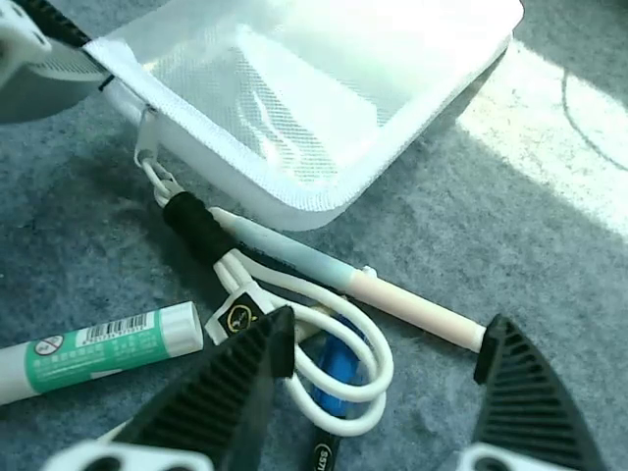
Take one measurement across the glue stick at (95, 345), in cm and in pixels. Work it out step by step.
Physical size ~ 1.8 cm
Opposite edges: (90, 327), (103, 375)
Size in pixels = sqrt((103 - 90)**2 + (375 - 327)**2) = 50 px
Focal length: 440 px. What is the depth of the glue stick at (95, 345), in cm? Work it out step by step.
Distance = focal length * physical size / size in pixels = 440 * 1.8 / 50 = 15.8 cm
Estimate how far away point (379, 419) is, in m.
0.18
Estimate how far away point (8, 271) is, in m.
0.18
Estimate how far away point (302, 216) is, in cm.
16.1
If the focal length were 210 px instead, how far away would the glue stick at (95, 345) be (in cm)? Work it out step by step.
Distance = focal length * physical size / size in pixels = 210 * 1.8 / 50 = 7.6 cm
